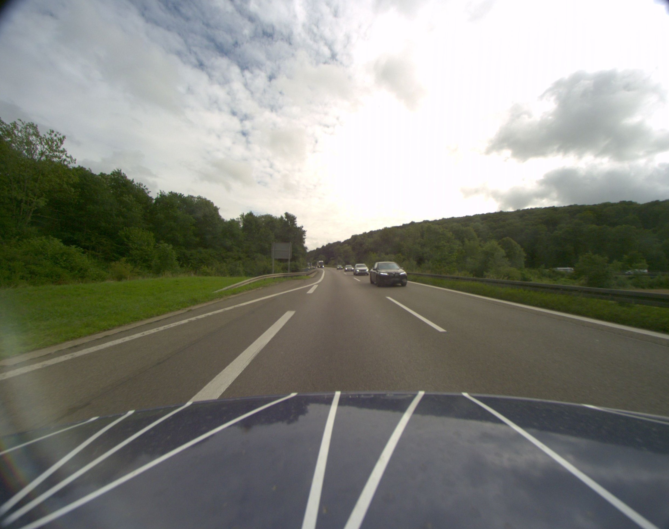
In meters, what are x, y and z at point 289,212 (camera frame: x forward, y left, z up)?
(75.07, 13.64, 15.63)

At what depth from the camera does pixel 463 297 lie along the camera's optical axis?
35.8ft

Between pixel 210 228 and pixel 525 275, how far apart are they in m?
69.9

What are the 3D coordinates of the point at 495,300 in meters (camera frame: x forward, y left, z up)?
(9.90, -6.53, -1.47)

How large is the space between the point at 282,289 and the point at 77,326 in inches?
456

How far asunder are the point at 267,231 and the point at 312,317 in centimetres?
5475

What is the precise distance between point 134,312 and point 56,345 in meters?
3.24

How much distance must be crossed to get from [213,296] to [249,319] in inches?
201

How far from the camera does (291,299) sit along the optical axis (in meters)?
12.3

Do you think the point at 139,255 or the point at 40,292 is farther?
the point at 139,255

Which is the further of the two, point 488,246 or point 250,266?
point 488,246

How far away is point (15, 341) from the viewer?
5238 millimetres

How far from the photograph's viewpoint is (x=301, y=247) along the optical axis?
7222cm

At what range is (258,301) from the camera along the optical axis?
11933mm

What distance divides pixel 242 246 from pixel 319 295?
1844 inches

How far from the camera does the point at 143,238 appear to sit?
1569 inches

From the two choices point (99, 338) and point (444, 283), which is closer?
point (99, 338)

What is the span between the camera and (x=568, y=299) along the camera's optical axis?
7.53m

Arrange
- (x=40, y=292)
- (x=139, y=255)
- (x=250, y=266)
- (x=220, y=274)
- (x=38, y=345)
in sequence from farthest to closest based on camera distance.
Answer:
1. (x=250, y=266)
2. (x=139, y=255)
3. (x=220, y=274)
4. (x=40, y=292)
5. (x=38, y=345)

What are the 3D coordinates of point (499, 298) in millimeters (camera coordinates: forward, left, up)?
(9920, -6706, -1363)

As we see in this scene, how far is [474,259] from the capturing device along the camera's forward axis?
251ft

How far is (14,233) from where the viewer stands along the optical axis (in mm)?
27637

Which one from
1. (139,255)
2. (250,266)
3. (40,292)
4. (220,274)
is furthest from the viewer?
(250,266)
